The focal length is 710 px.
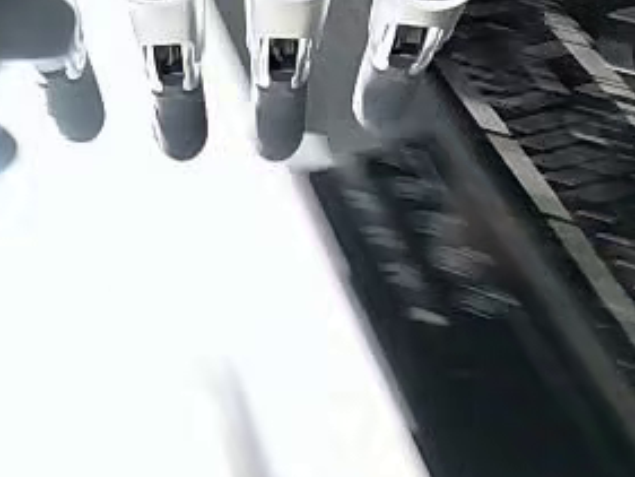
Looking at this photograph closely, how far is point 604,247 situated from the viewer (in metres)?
0.41

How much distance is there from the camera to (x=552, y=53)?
503mm

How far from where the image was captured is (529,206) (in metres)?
0.42

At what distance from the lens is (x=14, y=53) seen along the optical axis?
0.203 ft

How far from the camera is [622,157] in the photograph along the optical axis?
45.1 centimetres

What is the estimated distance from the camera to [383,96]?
0.18 m

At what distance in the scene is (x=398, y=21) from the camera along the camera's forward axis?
0.15 metres

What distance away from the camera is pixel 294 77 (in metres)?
0.18

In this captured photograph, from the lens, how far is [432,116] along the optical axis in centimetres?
45.2
